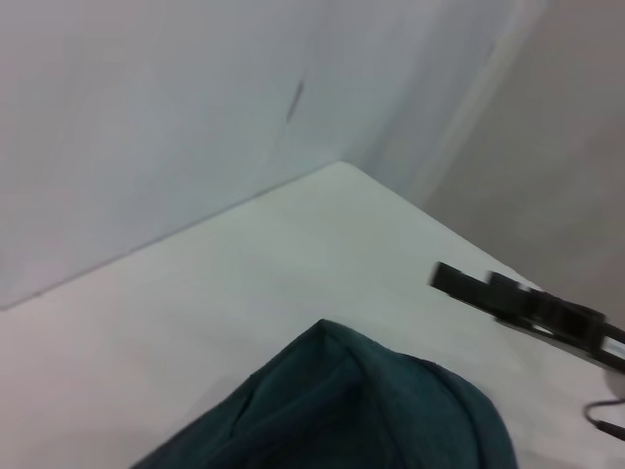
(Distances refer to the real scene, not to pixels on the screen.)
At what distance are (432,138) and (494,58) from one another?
19.5 centimetres

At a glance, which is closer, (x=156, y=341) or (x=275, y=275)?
(x=156, y=341)

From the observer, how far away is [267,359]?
498 millimetres

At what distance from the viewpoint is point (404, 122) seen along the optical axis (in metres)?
0.968

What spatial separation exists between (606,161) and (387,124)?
740 millimetres

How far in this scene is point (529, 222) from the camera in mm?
1501

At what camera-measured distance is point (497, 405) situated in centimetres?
56.8

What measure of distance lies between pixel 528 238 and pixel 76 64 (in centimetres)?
137.0

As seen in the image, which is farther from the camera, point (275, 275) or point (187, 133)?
point (275, 275)

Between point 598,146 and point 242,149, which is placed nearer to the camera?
point 242,149

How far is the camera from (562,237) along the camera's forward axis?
58.64 inches

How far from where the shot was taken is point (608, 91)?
130.6cm

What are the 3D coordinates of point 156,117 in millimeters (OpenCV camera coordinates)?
(-110, -88, 438)

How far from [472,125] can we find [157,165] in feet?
3.542

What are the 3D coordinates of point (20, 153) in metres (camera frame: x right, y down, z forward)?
(-0.168, -0.050, 0.354)

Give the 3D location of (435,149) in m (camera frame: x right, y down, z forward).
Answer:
(0.271, -0.188, 1.258)

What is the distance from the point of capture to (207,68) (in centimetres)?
45.1

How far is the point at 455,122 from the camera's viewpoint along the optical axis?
125.4 cm

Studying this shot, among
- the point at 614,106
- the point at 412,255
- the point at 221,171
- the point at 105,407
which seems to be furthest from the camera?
the point at 614,106

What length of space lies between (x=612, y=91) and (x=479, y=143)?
30.0 cm

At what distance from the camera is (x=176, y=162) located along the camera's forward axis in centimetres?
49.8

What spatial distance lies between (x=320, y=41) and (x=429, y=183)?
0.921 metres

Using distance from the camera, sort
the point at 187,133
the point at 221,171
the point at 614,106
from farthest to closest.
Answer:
the point at 614,106
the point at 221,171
the point at 187,133
